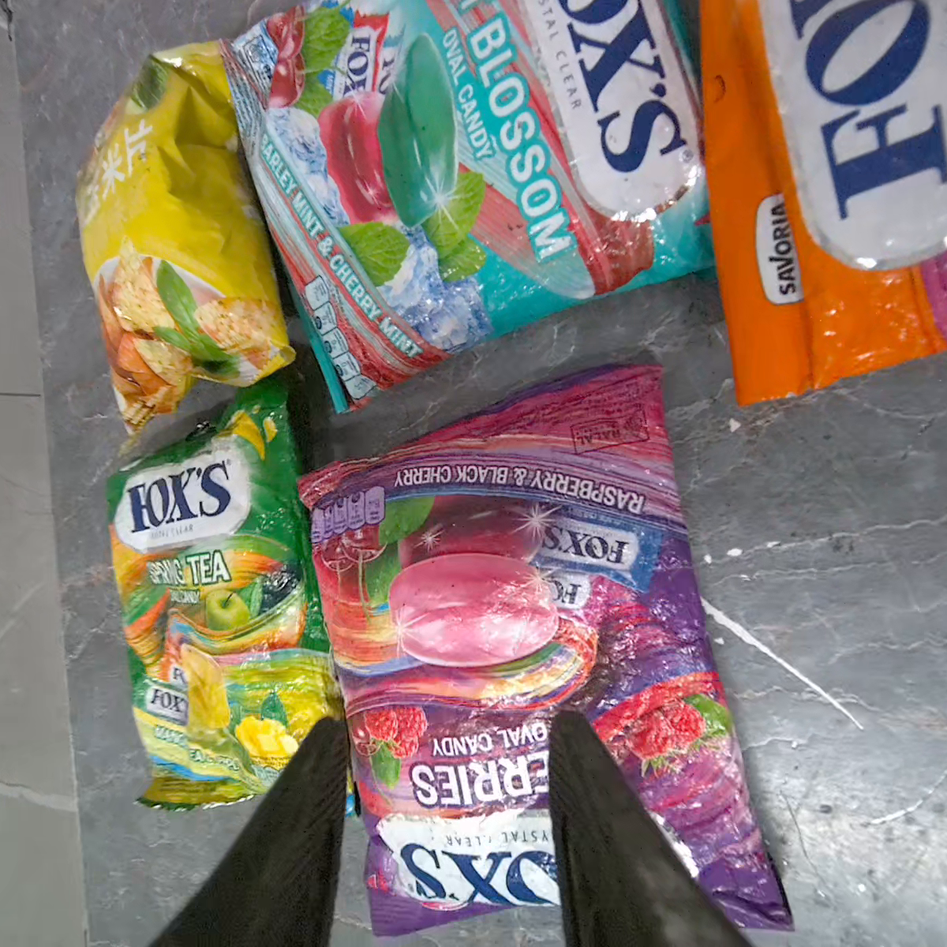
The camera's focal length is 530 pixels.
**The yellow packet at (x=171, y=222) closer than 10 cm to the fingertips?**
Nope

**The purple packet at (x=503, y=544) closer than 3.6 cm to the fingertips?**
Nope

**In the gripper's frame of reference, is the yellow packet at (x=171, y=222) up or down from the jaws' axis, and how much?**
7.1 cm up

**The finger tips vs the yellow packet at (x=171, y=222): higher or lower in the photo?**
Lower

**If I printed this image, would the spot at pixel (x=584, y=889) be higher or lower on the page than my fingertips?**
Lower

